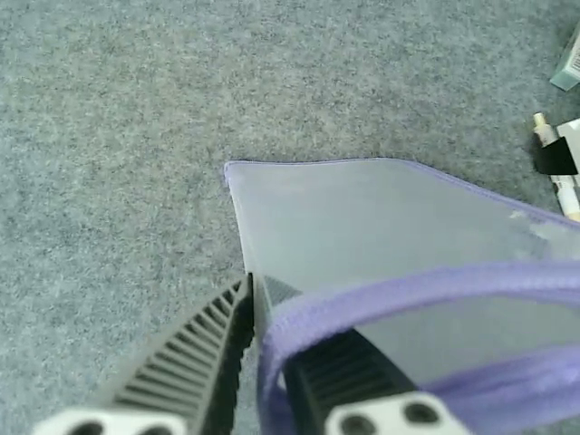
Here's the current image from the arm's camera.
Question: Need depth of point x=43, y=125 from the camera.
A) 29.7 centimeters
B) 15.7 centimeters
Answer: A) 29.7 centimeters

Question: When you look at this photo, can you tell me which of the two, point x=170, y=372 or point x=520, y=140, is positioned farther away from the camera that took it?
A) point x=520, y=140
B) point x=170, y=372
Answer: A) point x=520, y=140

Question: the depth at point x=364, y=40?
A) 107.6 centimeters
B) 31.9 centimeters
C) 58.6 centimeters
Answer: B) 31.9 centimeters

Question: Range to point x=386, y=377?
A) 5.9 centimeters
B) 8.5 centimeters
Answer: B) 8.5 centimeters

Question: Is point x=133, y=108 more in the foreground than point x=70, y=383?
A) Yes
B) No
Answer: B) No

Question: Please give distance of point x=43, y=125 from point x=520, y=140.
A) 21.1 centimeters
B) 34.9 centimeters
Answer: B) 34.9 centimeters

